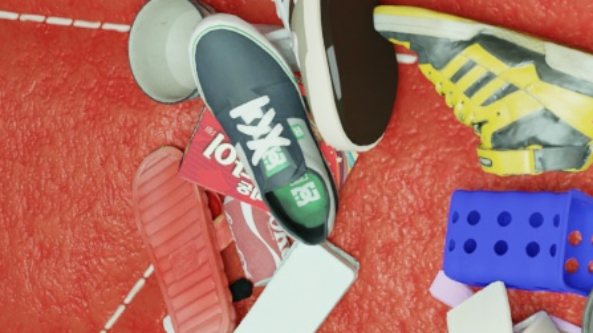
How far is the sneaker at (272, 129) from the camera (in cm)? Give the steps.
Edges: (203, 19), (330, 231)
Actual size across the line of sight ≈ 22.9 cm
Size in the image = sqrt((330 - 203)^2 + (231 - 19)^2) = 247 px
Focal length ≈ 1220 px
Distance from the camera = focal length * actual size / size in the image = 1220 * 22.9 / 247 = 113.1 cm
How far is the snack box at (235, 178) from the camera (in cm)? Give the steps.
Edges: (186, 146), (337, 188)
Actual size across the line of sight ≈ 15.3 cm
Size in the image = sqrt((337 - 186)^2 + (188 - 146)^2) = 157 px
Distance from the camera = focal length * actual size / size in the image = 1220 * 15.3 / 157 = 118.9 cm
